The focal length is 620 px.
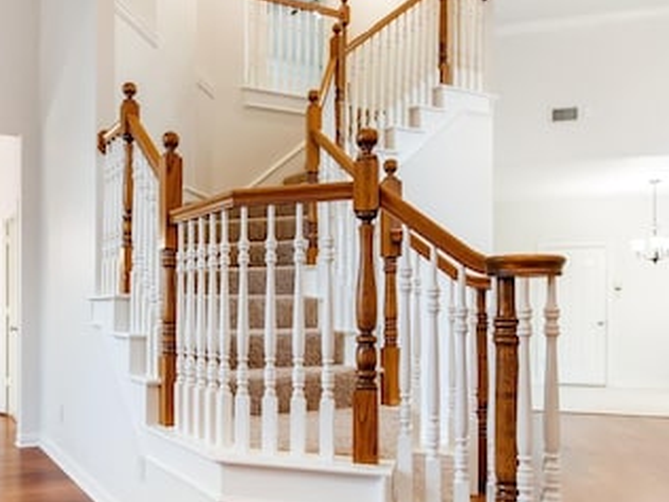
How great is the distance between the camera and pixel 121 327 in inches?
113

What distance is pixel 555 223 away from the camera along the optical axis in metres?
9.33

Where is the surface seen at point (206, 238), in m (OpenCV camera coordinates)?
(-0.52, -0.05, 2.44)

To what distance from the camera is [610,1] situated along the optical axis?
7421 mm

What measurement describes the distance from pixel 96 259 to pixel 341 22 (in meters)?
2.83

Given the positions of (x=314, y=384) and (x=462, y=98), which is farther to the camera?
(x=462, y=98)

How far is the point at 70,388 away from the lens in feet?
12.0

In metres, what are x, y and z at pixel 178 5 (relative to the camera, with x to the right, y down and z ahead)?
(-1.10, -1.69, 4.35)

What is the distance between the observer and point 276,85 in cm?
603

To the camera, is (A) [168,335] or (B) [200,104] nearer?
(A) [168,335]

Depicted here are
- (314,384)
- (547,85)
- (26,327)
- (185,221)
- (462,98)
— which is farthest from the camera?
(547,85)

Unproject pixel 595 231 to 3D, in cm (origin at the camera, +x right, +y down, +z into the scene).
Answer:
(334, -19, 932)

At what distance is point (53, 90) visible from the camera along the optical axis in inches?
165

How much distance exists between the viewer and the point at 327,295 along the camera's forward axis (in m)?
2.05

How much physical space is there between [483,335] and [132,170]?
181 centimetres

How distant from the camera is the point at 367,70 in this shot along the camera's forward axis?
547 centimetres

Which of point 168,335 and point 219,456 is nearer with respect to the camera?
point 219,456

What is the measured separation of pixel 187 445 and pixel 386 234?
1377 mm

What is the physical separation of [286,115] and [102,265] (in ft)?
10.1

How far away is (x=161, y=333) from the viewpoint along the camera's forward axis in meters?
2.45

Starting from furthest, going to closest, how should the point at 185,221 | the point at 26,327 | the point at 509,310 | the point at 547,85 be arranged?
the point at 547,85 > the point at 26,327 > the point at 185,221 > the point at 509,310

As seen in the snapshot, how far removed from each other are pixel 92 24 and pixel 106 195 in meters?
1.03

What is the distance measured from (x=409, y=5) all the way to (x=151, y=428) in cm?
417
